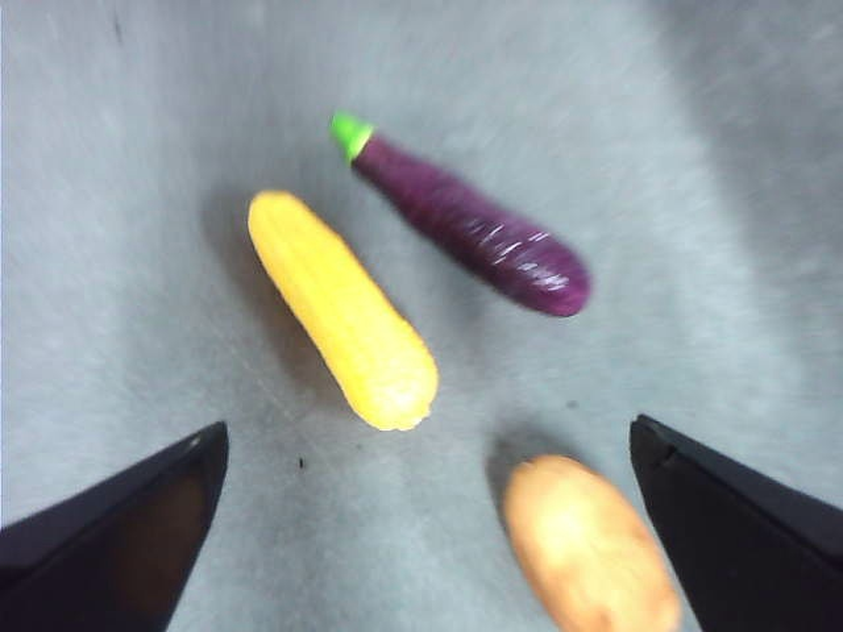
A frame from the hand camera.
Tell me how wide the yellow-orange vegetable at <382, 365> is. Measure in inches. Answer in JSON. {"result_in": 1.6}
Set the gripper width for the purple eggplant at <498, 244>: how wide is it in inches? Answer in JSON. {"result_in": 1.4}
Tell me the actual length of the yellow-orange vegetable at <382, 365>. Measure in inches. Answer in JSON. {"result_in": 5.4}
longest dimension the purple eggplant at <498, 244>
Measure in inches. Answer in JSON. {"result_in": 6.0}
